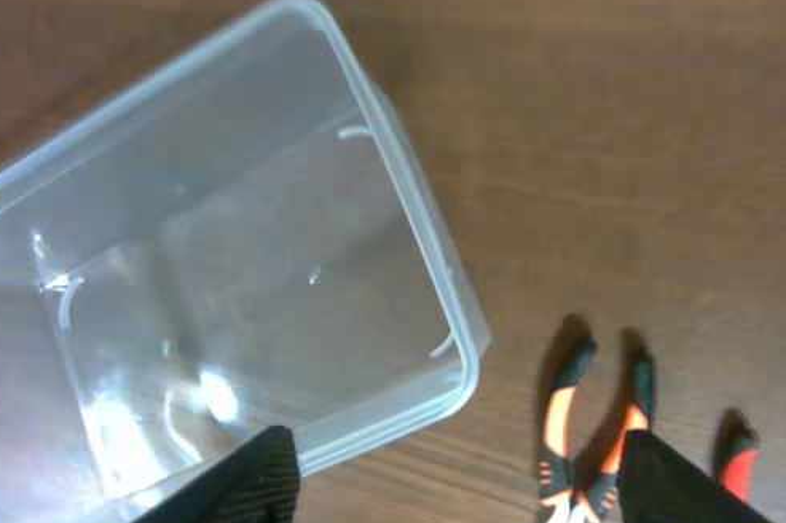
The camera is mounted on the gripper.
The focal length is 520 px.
- left/right distance from the fingertips to the container located at (211,284)
- left: 16.2 centimeters
- Along the approach vector, what's the offset from the TCP to the container located at (211,284)?
- 22.9 centimeters
